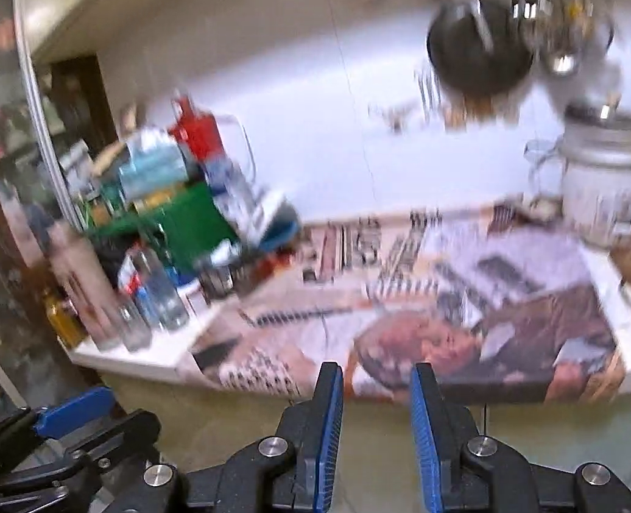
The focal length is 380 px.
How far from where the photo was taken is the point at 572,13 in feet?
1.74

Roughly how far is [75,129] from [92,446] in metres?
1.36

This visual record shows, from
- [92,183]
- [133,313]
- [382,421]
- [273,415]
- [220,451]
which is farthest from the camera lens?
[92,183]

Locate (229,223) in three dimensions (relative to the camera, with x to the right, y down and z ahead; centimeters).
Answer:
(-23.0, -8.8, 98.5)

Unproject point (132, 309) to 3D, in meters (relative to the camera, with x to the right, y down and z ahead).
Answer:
(-0.425, 0.114, 0.785)

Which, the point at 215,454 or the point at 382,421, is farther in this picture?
the point at 215,454

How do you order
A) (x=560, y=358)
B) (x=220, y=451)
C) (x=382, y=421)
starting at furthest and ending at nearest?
(x=220, y=451) → (x=382, y=421) → (x=560, y=358)

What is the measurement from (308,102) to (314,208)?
30.5 centimetres

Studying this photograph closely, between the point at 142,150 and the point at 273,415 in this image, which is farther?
the point at 142,150

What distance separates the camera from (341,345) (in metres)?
0.61

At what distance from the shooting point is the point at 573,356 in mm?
416

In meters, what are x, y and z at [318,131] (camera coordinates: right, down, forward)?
(0.001, -0.332, 0.964)

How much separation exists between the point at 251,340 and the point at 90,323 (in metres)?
0.46

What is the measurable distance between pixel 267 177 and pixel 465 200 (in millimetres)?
560

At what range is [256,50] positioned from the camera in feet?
2.96

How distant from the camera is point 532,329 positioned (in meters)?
0.49

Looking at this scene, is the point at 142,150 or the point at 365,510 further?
the point at 142,150

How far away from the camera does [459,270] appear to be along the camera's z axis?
2.313 feet

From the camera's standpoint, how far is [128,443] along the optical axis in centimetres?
13.7

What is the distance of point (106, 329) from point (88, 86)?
91.7 cm

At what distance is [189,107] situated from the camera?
1004 millimetres

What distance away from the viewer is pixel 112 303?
2.700 ft

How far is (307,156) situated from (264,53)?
320 millimetres
